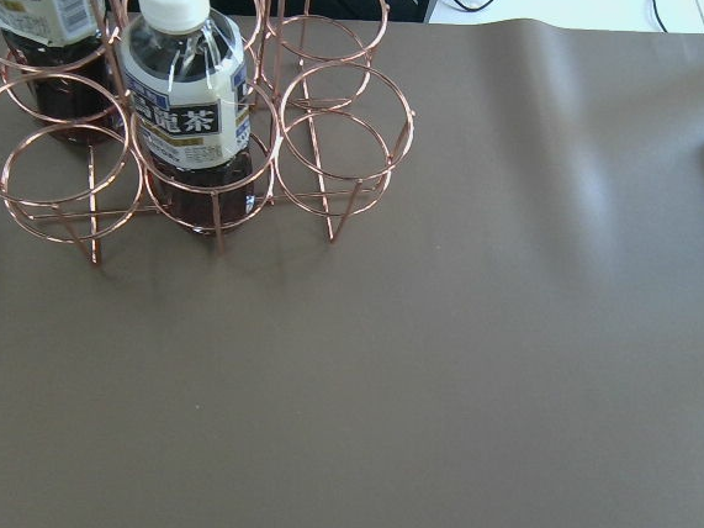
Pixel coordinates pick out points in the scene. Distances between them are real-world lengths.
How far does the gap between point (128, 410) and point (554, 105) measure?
461mm

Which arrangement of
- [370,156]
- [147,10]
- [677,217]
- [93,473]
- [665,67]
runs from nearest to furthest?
[147,10] → [93,473] → [370,156] → [677,217] → [665,67]

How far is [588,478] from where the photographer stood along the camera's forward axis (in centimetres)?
44.6

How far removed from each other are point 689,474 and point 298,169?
0.411m

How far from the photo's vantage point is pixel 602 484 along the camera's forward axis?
0.447m

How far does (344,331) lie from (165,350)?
0.433 ft

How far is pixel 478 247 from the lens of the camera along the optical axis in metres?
0.491

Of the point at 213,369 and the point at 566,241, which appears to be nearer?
the point at 213,369

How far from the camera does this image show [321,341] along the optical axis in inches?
17.27

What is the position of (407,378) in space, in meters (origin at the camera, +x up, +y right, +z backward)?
(-0.089, 0.043, -0.443)

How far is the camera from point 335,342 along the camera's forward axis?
441mm

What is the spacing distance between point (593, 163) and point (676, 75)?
162mm

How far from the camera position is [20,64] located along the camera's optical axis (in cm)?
36.9

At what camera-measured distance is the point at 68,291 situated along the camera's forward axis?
41.4 centimetres

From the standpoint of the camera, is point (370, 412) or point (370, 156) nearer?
point (370, 412)

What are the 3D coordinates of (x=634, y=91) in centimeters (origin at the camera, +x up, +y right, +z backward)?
(17.5, 28.7, -58.1)

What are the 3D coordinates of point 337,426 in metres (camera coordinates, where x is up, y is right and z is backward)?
(-0.120, -0.011, -0.421)

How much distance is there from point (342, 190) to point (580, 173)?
0.752 feet

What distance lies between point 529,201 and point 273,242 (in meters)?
0.233

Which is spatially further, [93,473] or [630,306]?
[630,306]

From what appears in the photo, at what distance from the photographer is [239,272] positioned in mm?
443

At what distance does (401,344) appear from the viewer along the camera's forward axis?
0.450 meters

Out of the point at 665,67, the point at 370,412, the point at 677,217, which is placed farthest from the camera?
the point at 665,67
